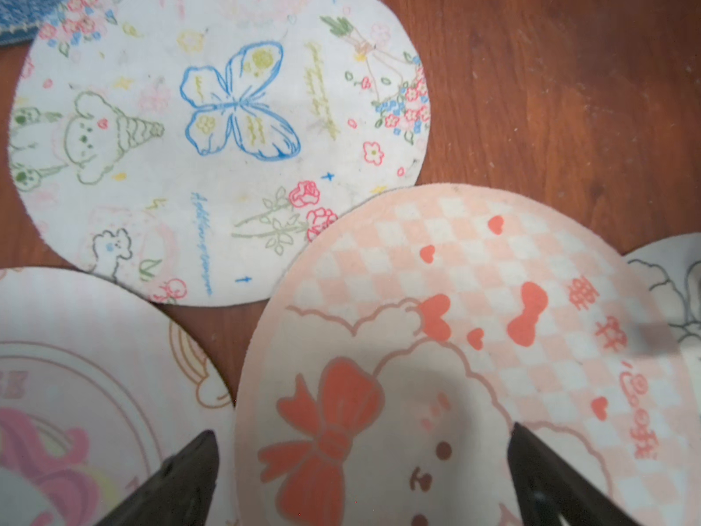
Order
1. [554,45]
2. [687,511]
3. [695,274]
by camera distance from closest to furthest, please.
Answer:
[687,511], [695,274], [554,45]

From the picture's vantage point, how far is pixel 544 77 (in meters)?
0.146

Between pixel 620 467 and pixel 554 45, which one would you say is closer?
pixel 620 467

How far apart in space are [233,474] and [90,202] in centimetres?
11.5

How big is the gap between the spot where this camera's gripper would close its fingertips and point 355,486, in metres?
0.025

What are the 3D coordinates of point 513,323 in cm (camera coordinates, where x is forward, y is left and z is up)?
(11.8, -6.8, -2.4)

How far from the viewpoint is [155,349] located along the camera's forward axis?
11.4 centimetres

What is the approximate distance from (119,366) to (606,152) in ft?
0.747

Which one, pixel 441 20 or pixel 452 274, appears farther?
pixel 441 20

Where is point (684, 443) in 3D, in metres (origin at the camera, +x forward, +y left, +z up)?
(0.105, -0.130, -0.065)

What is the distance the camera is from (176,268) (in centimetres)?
12.1

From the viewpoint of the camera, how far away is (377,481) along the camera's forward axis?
0.344 feet

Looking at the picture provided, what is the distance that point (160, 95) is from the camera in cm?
13.8

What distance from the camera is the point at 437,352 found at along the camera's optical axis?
115mm

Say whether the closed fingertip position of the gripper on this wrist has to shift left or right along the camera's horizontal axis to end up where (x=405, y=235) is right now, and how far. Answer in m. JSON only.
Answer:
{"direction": "right", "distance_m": 0.019}

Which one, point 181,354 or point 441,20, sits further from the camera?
point 441,20

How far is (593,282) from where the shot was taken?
0.122m

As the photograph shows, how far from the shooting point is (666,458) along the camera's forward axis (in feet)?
0.342

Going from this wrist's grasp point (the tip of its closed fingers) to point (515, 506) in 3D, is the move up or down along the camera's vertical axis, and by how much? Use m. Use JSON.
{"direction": "down", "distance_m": 0.031}

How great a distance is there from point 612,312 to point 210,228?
0.172 metres

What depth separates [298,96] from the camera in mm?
139

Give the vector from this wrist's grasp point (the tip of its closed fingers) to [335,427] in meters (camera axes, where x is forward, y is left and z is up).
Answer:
(0.015, 0.011, -0.005)

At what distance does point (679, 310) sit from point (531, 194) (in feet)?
0.256

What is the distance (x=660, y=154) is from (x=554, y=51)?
0.236 feet

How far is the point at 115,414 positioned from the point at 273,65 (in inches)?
5.87

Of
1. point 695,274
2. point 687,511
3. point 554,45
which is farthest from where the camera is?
point 554,45

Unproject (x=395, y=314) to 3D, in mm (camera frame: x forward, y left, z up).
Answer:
(118, -19, -20)
